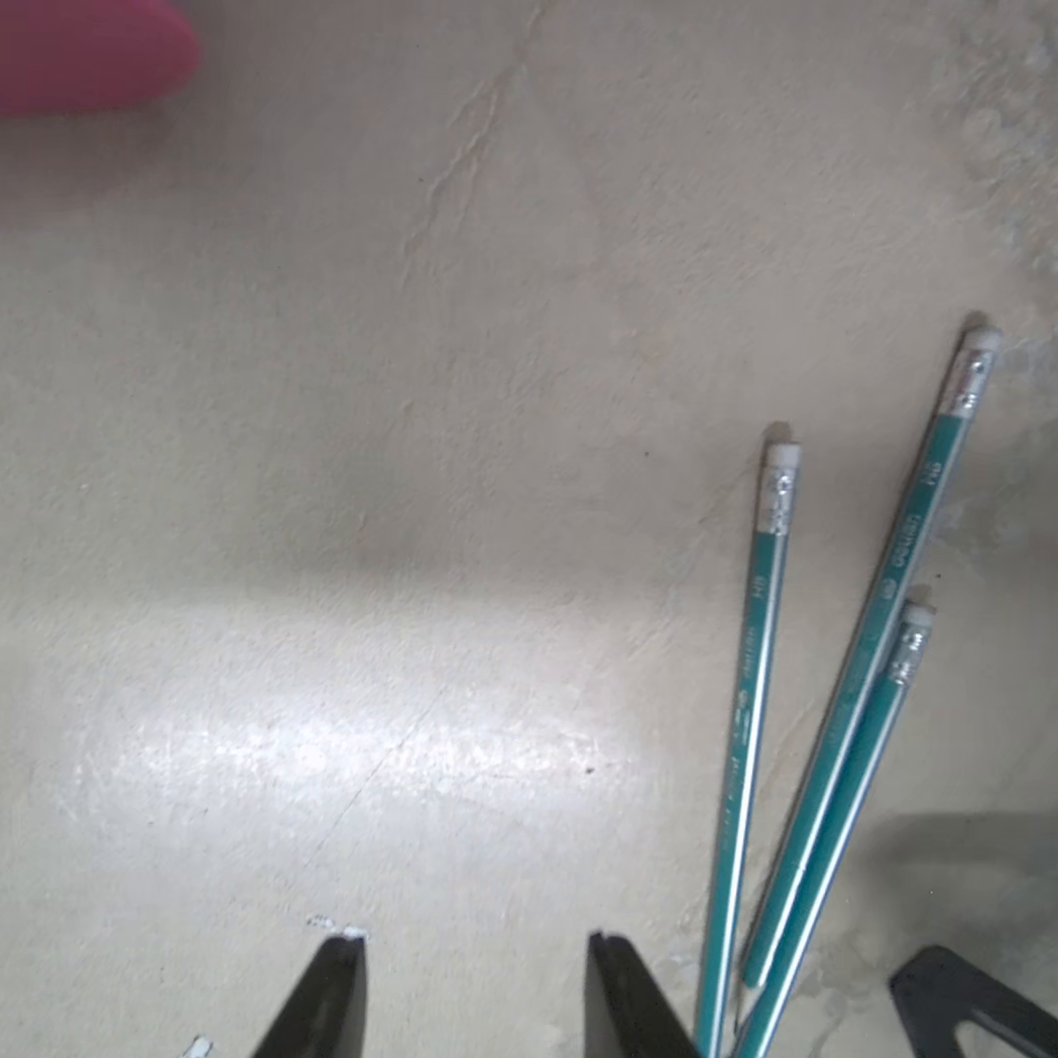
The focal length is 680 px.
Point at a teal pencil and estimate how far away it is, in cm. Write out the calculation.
Position in the image: (972, 363)
Edge pixels: (746, 984), (986, 327)
Span in the image = √((986 - 746)² + (984 - 327)²) = 699 px
Physical span ≈ 16.7 cm
Distance from the camera = focal length · physical span / span in the image = 680 · 16.7 / 699 = 16.2 cm
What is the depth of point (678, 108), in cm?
13.4
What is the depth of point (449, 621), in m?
0.153
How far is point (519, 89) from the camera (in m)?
0.129
